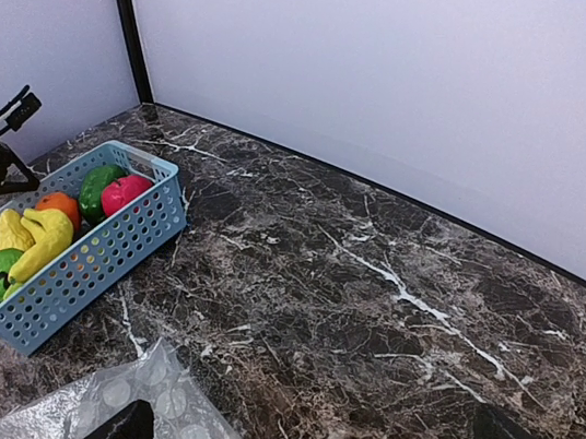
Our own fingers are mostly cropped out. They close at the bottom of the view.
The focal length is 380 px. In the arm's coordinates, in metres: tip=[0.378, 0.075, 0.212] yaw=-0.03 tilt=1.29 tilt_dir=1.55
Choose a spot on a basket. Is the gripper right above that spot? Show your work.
Basket: at (28, 318)
Going straight down, the gripper lands: below the image
Error right in the image ≈ -0.301 m
Error up in the image ≈ 0.140 m
Image right, in the arm's axes = (cos(yaw), sin(yaw)) = (cos(-0.03), sin(-0.03)) = (1.000, -0.030)
Image up, in the arm's axes = (-sin(yaw), cos(yaw)) = (0.030, 1.000)
Move = error right × image right + error up × image up = -0.301 × (1.000, -0.030) + 0.140 × (0.030, 1.000) = (-0.297, 0.149) m
New position = tip + move = (0.378, 0.075) + (-0.297, 0.149) = (0.081, 0.224) m
Distance to move = √((-0.297)² + 0.149²) = 0.332 m
Lined up (within 0.02 m)? 0.332 ≥ 0.02, so no
